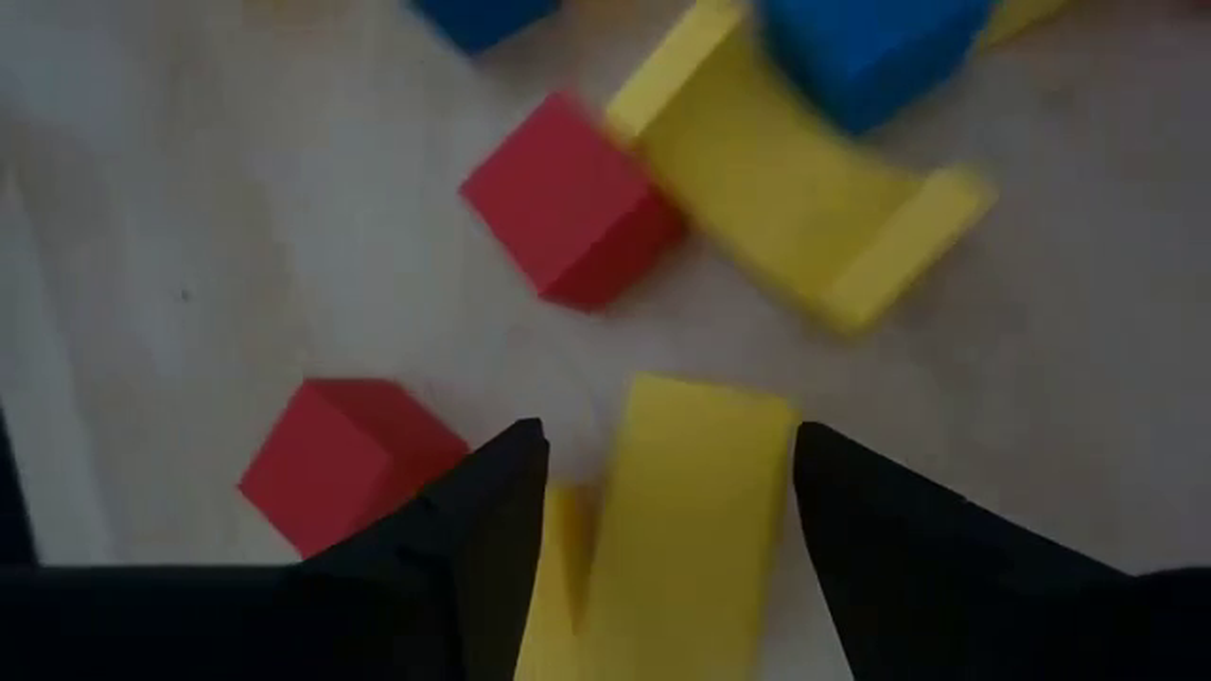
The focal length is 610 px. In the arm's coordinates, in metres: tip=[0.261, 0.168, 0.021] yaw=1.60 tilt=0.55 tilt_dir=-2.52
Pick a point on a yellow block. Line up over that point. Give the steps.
Yellow block: pixel (682, 511)
Where the gripper would land: (670, 445)
Offset right in the picture ~ 0.004 m
Offset up in the picture ~ -0.010 m
Picture right, in the arm's axes = (cos(yaw), sin(yaw)) = (cos(1.60), sin(1.60)) = (-0.029, 1.000)
Picture up, in the arm's axes = (-sin(yaw), cos(yaw)) = (-1.000, -0.029)
Move = offset right * picture right + offset up * picture up = 0.004 * (-0.029, 1.000) + (-0.010) * (-1.000, -0.029) = (0.010, 0.004) m
Target = tip + move = (0.261, 0.168) + (0.010, 0.004) = (0.271, 0.172) m
Distance to move = sqrt(0.010**2 + 0.004**2) = 0.011 m
Lined up already (within 0.02 m)? 0.011 < 0.02, so yes
